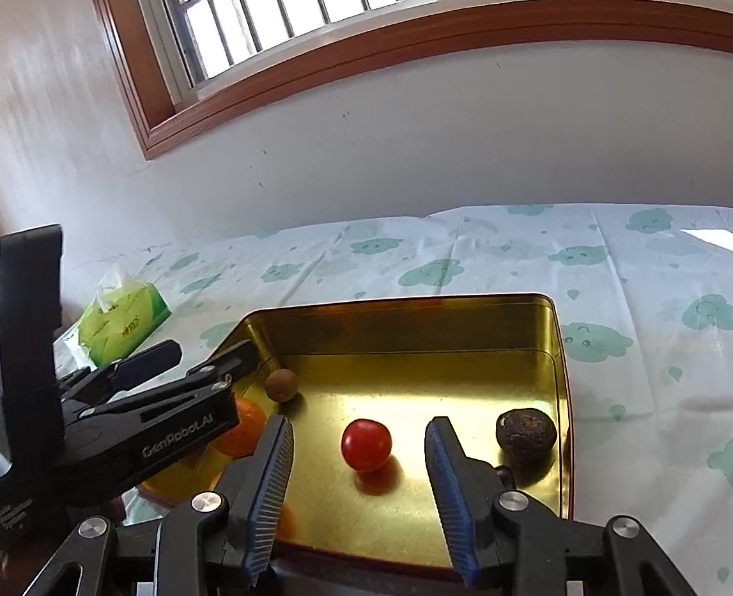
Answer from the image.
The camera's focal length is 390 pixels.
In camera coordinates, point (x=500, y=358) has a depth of 26.1 centimetres.
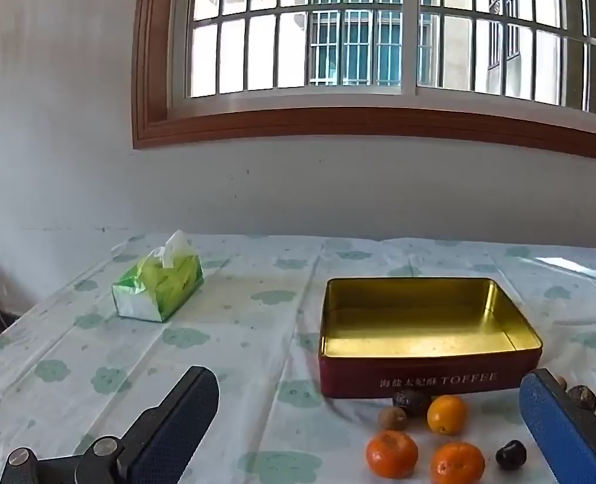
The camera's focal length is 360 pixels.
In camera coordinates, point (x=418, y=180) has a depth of 81.2 centimetres.
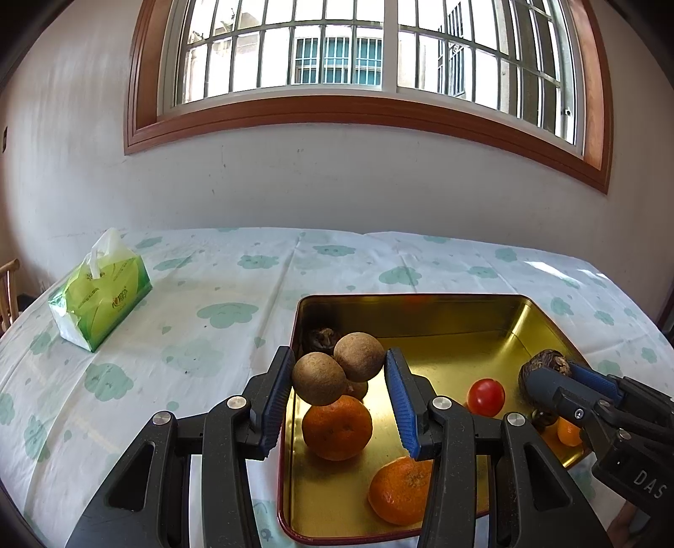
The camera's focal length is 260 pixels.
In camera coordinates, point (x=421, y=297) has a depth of 21.9 centimetres.
